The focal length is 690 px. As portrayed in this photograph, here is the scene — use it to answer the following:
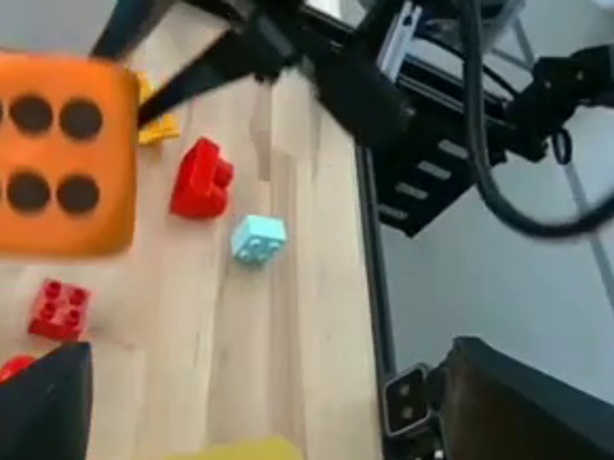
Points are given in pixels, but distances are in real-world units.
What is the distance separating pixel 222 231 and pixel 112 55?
0.272 meters

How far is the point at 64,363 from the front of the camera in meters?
0.091

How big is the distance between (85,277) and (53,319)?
0.184ft

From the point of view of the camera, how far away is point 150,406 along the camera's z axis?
0.425 m

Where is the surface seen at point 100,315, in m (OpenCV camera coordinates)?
(-0.139, 0.057, 0.442)

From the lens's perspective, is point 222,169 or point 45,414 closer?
point 45,414

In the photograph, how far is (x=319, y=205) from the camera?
631 mm

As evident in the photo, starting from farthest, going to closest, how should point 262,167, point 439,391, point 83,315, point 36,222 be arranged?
point 262,167 > point 439,391 > point 83,315 > point 36,222

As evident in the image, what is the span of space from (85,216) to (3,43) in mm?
353

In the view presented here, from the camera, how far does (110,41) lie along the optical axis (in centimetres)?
28.5

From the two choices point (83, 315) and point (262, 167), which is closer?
point (83, 315)

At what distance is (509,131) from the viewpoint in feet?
2.885

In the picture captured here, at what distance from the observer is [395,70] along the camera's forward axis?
0.740 metres

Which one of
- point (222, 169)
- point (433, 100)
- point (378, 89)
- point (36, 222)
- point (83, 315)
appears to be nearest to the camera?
point (36, 222)

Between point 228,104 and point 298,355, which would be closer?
point 298,355

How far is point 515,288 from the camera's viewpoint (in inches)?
91.96

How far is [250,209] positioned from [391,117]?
31.0 centimetres

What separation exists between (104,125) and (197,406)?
0.806ft

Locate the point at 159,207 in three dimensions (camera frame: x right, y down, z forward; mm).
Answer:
(-117, -17, 527)

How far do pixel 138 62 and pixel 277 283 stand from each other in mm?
246

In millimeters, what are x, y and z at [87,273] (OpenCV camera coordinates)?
(-152, 30, 455)

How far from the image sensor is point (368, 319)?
57.8cm

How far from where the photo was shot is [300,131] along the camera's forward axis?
68.4cm
